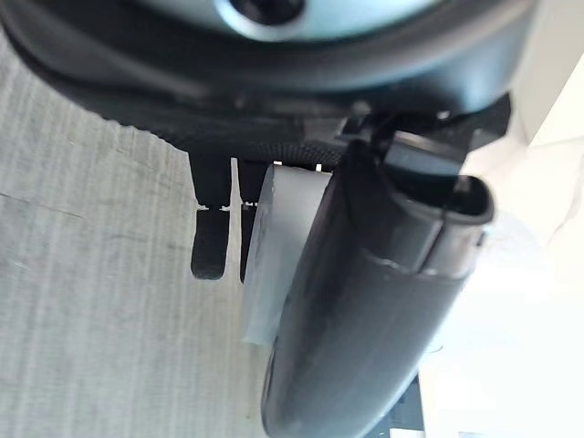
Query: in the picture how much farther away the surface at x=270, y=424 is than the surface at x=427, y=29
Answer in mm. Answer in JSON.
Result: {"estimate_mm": 39}
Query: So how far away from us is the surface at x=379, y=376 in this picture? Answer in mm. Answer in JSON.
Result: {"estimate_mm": 63}
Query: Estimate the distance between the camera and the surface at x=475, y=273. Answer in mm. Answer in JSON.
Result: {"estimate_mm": 99}
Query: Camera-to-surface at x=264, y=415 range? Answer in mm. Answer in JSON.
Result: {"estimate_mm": 85}
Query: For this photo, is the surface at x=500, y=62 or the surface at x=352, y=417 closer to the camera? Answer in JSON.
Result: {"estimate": "surface at x=500, y=62"}
